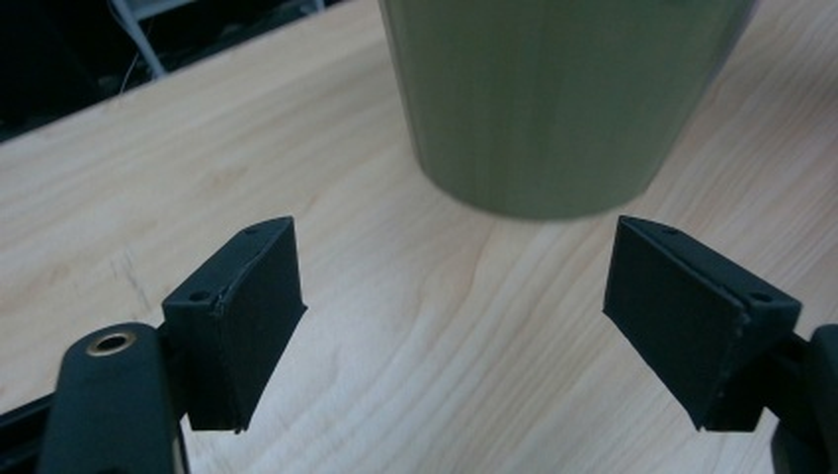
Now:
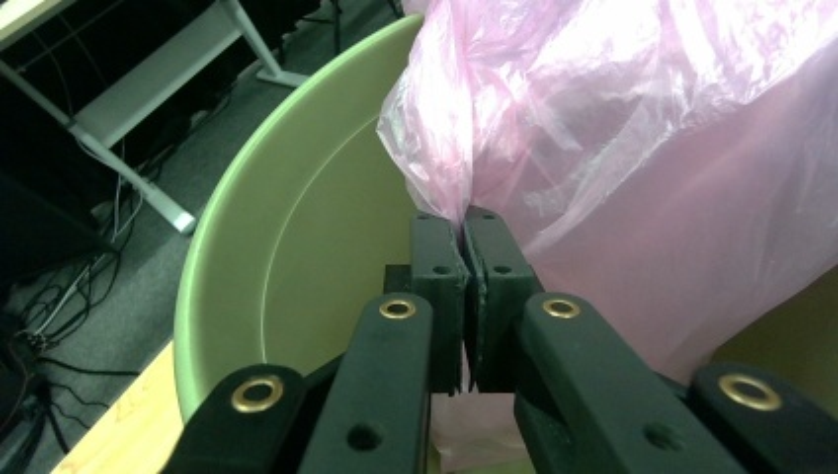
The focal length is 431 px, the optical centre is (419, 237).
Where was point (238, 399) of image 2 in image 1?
on the gripper
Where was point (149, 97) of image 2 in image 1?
out of view
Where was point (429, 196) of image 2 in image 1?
out of view
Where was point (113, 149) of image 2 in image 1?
[141, 23]
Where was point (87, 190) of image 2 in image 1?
[100, 59]
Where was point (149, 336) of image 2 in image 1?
hidden
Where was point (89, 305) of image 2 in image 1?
hidden
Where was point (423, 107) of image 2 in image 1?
out of view
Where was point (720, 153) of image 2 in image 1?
out of view
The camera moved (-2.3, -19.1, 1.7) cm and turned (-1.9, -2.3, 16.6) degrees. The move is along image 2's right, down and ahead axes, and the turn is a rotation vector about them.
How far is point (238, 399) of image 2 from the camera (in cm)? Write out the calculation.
Same point in image 1: it moves with the camera, so can't triangulate
Estimated depth ≈ 5.8 cm
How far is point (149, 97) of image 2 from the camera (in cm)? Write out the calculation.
Same point in image 1: out of view, so can't triangulate
Estimated depth ≈ 158.2 cm
